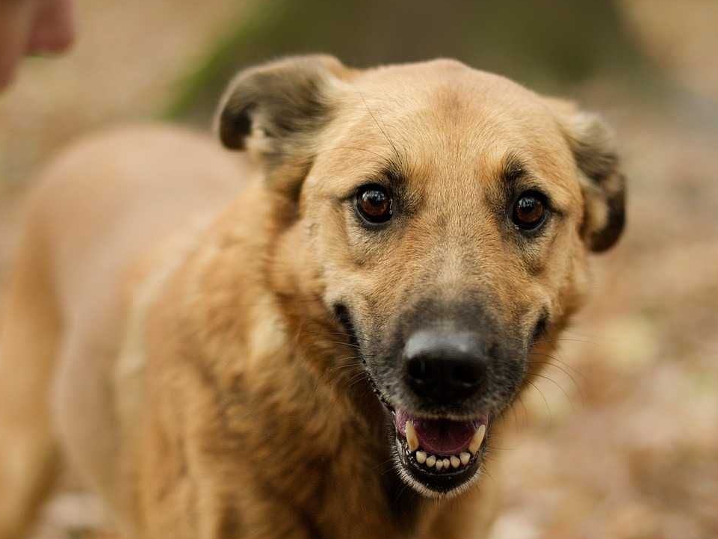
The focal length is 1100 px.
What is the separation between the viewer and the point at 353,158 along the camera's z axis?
230 centimetres

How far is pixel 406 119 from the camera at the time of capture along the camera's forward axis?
2.29 m

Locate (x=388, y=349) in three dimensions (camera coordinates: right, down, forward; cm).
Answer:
(6, 15, 212)

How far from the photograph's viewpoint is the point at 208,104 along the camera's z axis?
686 cm

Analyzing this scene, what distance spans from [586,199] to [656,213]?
4315mm

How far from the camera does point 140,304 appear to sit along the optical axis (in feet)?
9.19

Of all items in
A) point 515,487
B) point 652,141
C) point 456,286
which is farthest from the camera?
point 652,141

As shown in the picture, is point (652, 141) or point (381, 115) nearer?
point (381, 115)

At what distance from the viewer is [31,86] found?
364 inches

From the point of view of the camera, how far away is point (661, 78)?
790 centimetres

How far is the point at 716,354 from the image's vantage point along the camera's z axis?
5.01 metres

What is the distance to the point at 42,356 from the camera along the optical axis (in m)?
3.47

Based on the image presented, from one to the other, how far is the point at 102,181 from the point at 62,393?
68 centimetres

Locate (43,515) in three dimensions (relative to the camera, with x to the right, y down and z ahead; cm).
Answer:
(-123, 96, 422)

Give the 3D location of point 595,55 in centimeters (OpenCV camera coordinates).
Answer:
(159, -143, 761)

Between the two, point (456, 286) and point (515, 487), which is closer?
point (456, 286)

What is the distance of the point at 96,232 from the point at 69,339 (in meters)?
0.33

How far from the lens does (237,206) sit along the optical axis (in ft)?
8.41

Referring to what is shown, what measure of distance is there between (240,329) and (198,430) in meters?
0.24

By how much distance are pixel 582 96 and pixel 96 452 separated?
17.2 ft

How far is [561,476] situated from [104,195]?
6.73 ft

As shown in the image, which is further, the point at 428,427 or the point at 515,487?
the point at 515,487

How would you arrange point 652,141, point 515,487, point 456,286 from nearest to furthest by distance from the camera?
point 456,286
point 515,487
point 652,141
